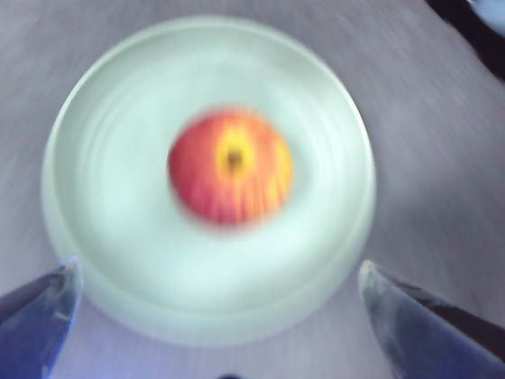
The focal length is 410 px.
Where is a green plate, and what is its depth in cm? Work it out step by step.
Location: (183, 281)
Endpoints: (112, 48), (305, 315)
Apparent size = sqrt((305 - 112)^2 + (315 - 48)^2) = 329 px
Physical size: about 22.1 cm
Distance from the camera = focal length * physical size / apparent size = 410 * 22.1 / 329 = 27.5 cm
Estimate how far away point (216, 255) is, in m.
0.265
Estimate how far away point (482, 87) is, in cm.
28.3
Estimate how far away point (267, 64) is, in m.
0.282
